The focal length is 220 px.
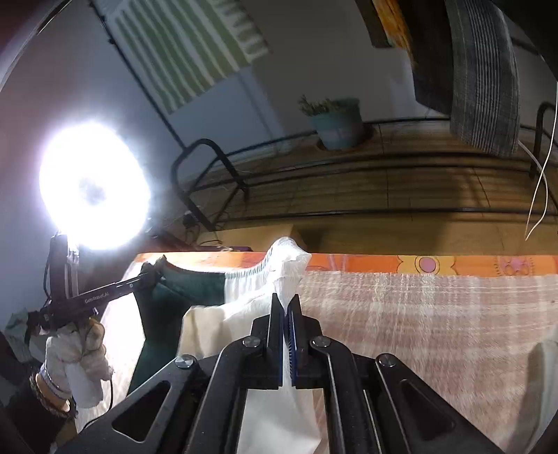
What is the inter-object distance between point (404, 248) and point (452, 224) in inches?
7.44

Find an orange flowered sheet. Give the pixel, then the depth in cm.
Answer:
(435, 263), 15.5 cm

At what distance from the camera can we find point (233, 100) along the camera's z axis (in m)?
1.028

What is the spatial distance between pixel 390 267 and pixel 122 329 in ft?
1.447

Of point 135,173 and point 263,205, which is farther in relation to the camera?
point 263,205

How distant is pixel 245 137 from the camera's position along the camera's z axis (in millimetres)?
1215

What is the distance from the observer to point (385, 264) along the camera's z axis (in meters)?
0.180

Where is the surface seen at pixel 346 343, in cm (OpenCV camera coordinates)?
(5.2, 7.9, 15.1)

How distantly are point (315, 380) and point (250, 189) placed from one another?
42.35 inches

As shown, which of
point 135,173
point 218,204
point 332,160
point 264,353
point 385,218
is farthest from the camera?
point 218,204

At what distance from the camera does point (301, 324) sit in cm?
9.2

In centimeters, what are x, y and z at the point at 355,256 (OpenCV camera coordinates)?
(7.3, 1.4, 20.1)

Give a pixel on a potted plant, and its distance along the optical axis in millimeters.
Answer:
[334,122], 471 millimeters

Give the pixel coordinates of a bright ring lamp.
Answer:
(92, 186)

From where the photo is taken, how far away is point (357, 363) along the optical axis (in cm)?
6.8

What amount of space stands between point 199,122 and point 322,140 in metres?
1.046

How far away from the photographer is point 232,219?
0.933 metres

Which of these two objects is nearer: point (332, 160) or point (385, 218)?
point (332, 160)

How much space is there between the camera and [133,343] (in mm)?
260

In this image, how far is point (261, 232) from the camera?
0.648 metres
